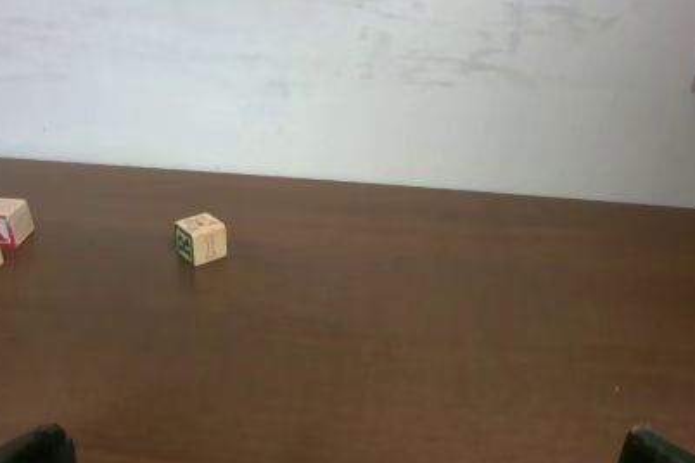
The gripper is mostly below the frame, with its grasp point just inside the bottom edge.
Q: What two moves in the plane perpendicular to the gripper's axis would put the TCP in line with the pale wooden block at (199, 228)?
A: left 11.8 cm / down 10.1 cm
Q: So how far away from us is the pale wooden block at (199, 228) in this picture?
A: 45.3 cm
